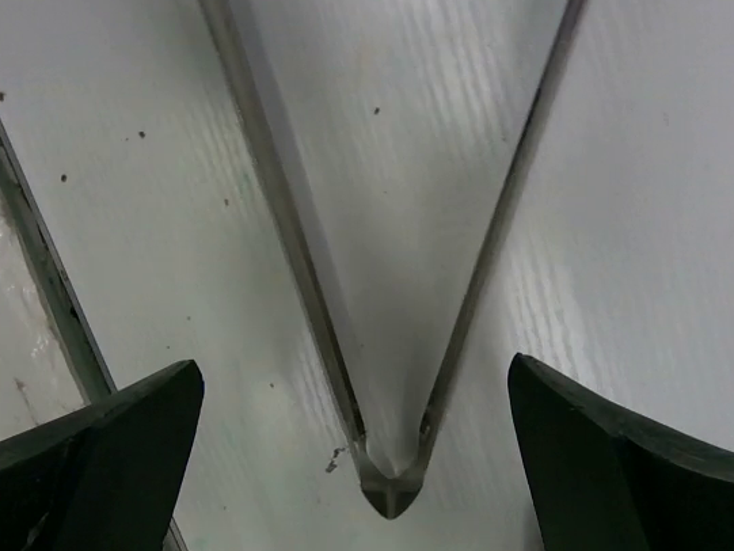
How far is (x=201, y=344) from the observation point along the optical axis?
0.193m

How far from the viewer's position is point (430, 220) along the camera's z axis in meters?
0.178

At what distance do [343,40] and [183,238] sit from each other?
0.279ft

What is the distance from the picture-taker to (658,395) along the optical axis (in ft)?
0.590

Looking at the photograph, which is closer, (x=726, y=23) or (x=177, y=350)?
(x=726, y=23)

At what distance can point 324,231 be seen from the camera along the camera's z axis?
18.3cm

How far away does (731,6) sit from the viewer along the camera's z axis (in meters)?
0.160

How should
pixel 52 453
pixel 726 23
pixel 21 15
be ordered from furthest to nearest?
1. pixel 21 15
2. pixel 726 23
3. pixel 52 453

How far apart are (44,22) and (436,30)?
0.130 meters

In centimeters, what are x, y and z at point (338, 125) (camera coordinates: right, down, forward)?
(-0.9, -4.9, 17.7)

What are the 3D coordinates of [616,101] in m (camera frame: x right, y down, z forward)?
(0.078, -0.054, 0.167)

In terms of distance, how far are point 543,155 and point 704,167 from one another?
0.050 m

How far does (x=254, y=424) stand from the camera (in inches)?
7.72

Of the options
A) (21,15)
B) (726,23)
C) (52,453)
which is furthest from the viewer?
(21,15)

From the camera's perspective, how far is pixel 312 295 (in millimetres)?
186

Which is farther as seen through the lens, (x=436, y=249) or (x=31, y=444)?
(x=436, y=249)

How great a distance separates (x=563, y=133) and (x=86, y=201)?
163 mm

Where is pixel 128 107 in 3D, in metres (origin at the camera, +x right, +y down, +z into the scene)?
(-0.080, -0.056, 0.183)

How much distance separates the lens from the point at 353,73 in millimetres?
174

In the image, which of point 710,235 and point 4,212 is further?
point 4,212

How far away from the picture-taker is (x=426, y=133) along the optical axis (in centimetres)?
17.4

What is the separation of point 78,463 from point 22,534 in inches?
0.59

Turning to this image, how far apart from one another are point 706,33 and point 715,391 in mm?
115
